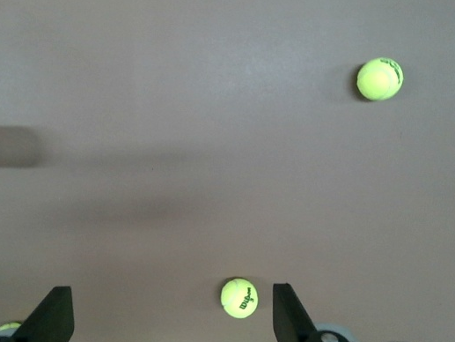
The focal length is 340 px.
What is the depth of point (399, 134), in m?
0.605
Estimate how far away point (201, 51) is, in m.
0.591
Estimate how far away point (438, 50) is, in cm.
57.6
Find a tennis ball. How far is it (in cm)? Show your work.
Location: (239, 296)
Opposite edges: (239, 278), (239, 317)
Size in pixels = 317 - 278 = 39 px
Actual size ≈ 6.7 cm
Depth = focal length * actual size / size in pixels = 340 * 6.7 / 39 = 58.4 cm
